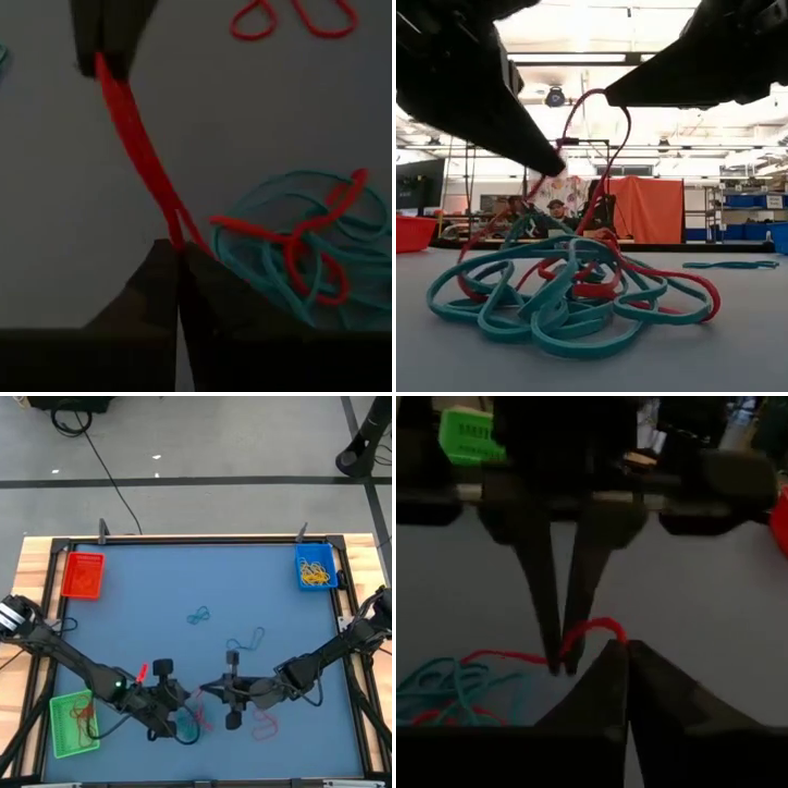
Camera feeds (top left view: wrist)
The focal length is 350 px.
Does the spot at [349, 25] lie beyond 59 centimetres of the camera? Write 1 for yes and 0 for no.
0
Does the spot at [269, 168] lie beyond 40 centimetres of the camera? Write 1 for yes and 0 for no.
0
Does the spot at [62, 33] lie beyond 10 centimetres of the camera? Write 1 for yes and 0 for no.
1
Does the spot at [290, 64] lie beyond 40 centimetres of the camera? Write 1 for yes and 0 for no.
0
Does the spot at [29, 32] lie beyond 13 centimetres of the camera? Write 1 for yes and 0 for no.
1
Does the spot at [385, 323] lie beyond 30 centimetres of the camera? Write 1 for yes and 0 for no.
0
